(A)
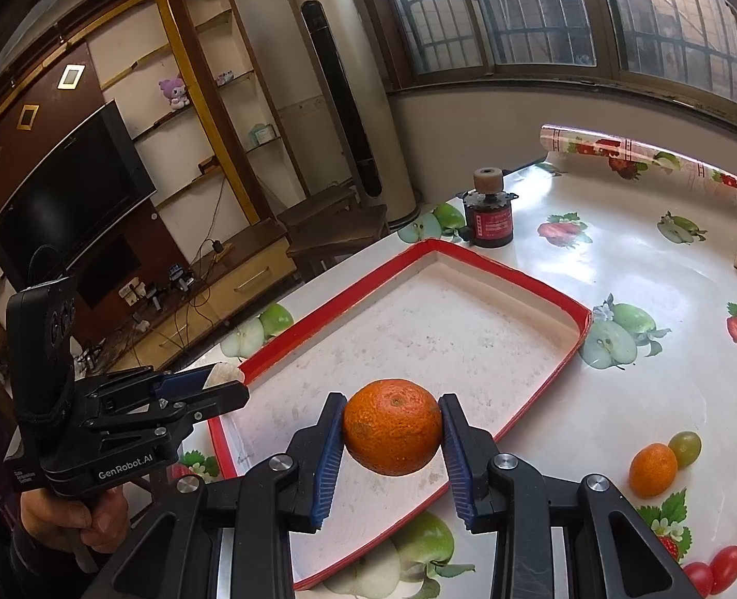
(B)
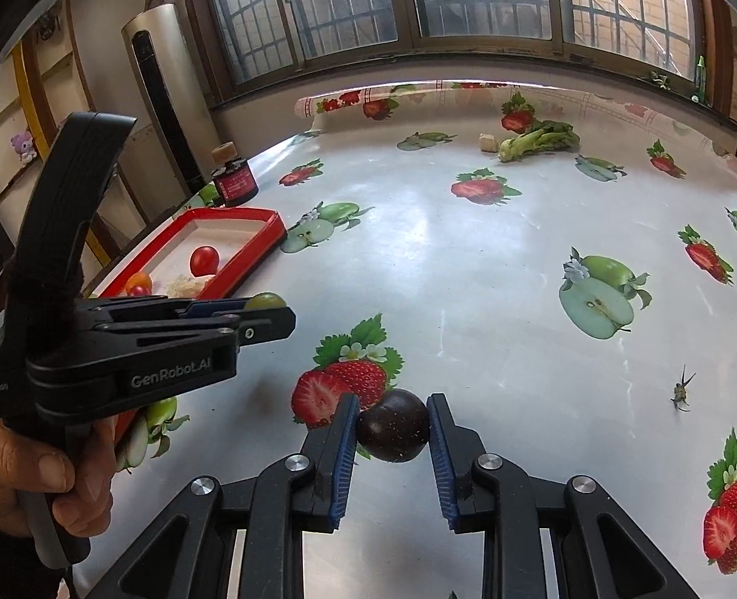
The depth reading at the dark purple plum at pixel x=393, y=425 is 106 mm.
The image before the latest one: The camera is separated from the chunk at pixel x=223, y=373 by 195 mm.
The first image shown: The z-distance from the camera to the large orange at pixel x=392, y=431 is 95 mm.
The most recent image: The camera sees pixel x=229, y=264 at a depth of 254 mm.
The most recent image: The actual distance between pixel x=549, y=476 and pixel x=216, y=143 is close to 2209 mm.
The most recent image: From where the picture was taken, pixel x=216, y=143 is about 1707 mm away.
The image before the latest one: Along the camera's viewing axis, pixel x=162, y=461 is 119 mm out.
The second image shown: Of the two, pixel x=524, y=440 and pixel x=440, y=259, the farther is pixel x=440, y=259.
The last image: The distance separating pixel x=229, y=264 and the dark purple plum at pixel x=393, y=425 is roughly 210 mm.
